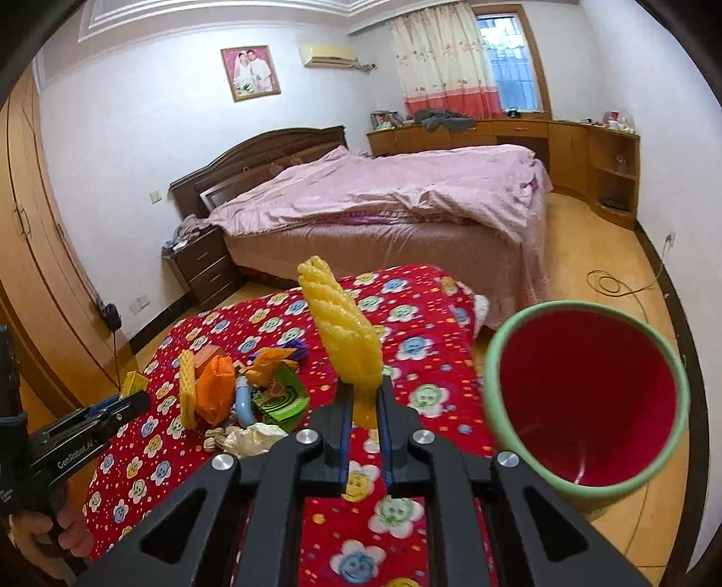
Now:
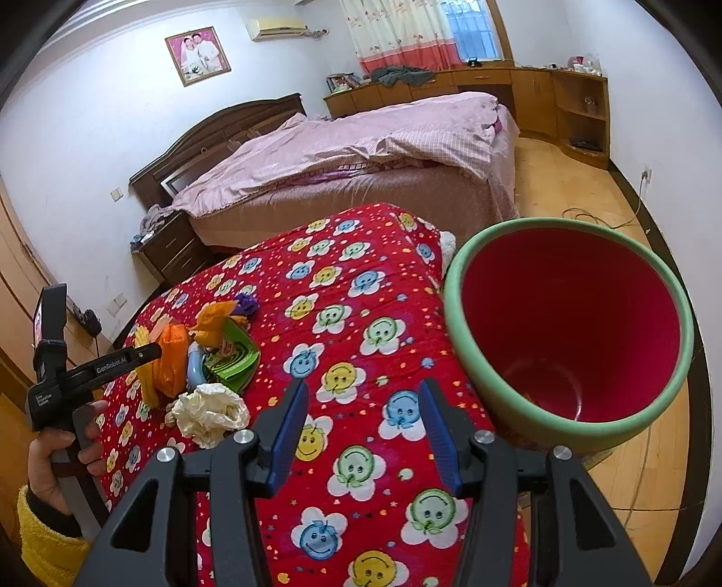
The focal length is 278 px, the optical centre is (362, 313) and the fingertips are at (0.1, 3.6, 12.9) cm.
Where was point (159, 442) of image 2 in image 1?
[195, 464]
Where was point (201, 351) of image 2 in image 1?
[249, 388]
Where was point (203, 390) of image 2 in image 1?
[261, 430]
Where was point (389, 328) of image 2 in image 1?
[433, 394]
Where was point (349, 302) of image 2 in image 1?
[398, 364]
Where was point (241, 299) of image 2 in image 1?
[296, 346]
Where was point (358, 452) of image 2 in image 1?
[400, 498]
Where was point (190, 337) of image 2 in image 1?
[235, 369]
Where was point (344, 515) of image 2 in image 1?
[382, 548]
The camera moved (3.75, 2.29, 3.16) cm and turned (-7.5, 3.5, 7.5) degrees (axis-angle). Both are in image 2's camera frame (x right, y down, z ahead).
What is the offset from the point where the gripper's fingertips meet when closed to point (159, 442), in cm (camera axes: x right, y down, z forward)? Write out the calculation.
In image 1: (195, 464)
Lens distortion: too large to triangulate
Estimated depth ≈ 21.9 cm
Right of the camera ≈ -22.1 cm
Down from the camera ≈ 14.1 cm
Offset = (right, down, depth) - fingertips = (-22.1, 14.1, 21.9) - (0.1, 3.6, 12.9) = (-22.2, 10.5, 9.0) cm
Between the fingers? no
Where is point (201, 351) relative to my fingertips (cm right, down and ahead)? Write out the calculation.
In image 1: (249, 388)
Lens distortion: too large to triangulate
Estimated depth ≈ 26.4 cm
Right of the camera ≈ -17.5 cm
Down from the camera ≈ 4.1 cm
Offset = (right, down, depth) - fingertips = (-17.5, 4.1, 26.4) - (0.1, 3.6, 12.9) = (-17.6, 0.5, 13.5) cm
Between the fingers? no
